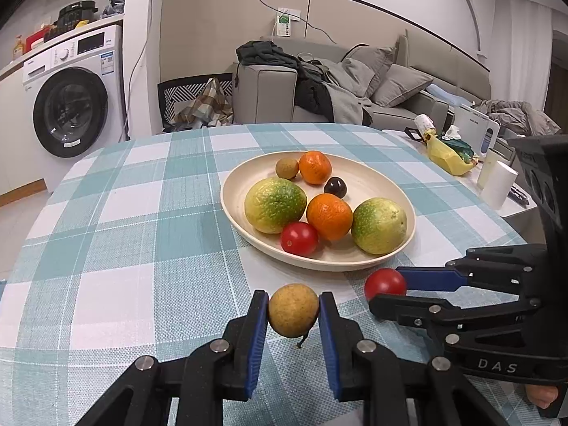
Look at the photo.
Find the depth of the white cup at (498,184). (Unit: metres)
Depth: 0.50m.
Say which is nearer to the lens: the plate at (373,182) or the tomato at (383,284).
The tomato is nearer.
Would a 0.052m slot accommodate the small round brown fruit at (294,310) widthwise? (Y/N)
Y
